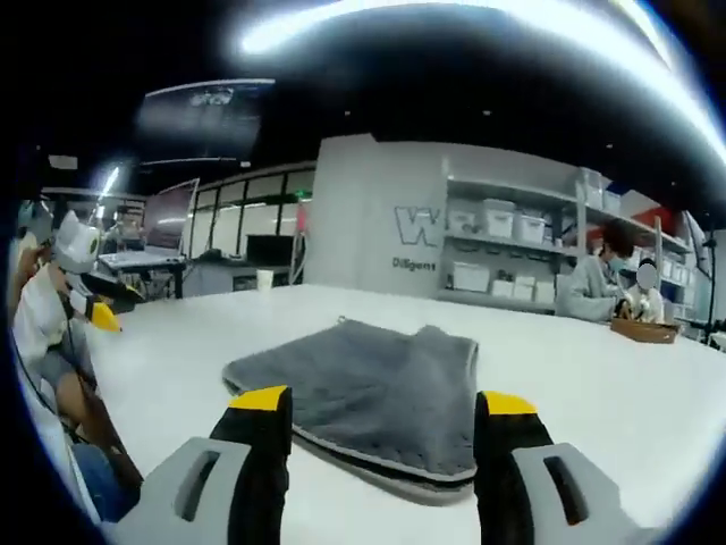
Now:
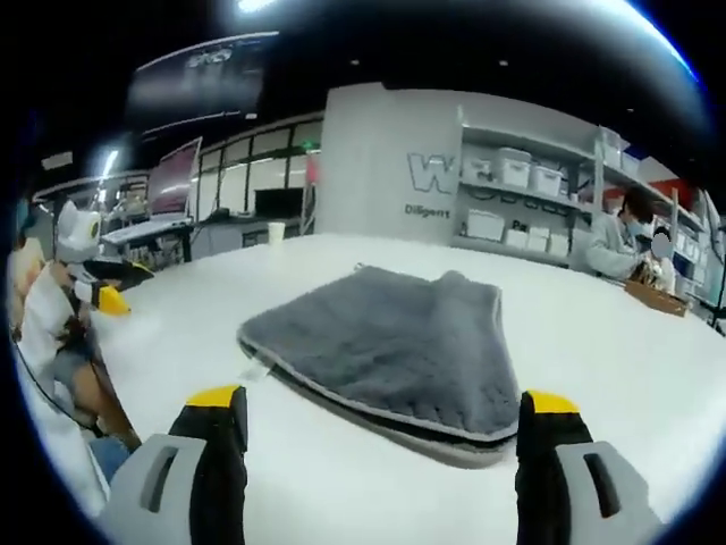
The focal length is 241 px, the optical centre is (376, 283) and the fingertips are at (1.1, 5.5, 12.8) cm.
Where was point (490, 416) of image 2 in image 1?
[452, 459]
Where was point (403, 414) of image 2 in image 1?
[368, 454]
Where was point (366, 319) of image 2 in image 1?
[344, 368]
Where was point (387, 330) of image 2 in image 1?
[361, 380]
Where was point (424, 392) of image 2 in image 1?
[390, 435]
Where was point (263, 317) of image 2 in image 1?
[247, 360]
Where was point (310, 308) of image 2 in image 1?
[292, 355]
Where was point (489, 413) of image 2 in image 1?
[451, 456]
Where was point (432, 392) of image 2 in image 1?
[397, 436]
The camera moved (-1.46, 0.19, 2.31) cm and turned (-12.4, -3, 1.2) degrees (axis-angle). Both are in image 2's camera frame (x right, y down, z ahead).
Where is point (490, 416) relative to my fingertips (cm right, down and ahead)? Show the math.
Match in image 1: (452, 459)
Lens distortion: too large to triangulate
Estimated depth: about 14.9 cm
Right of the camera: about 8.7 cm
Down from the camera: about 10.2 cm
From the fingertips = (right, down, depth) - fingertips = (8.7, 10.2, 14.9) - (1.1, 5.5, 12.8) = (7.6, 4.7, 2.1) cm
If I closed now, would that point be between the fingertips? no
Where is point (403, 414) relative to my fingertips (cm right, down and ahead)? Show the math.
Match in image 1: (368, 454)
Lens distortion: too large to triangulate
Estimated depth: about 15.5 cm
Right of the camera: about 1.9 cm
Down from the camera: about 9.5 cm
From the fingertips = (right, down, depth) - fingertips = (1.9, 9.5, 15.5) - (1.1, 5.5, 12.8) = (0.8, 4.0, 2.7) cm
If I closed now, would that point be between the fingertips? no
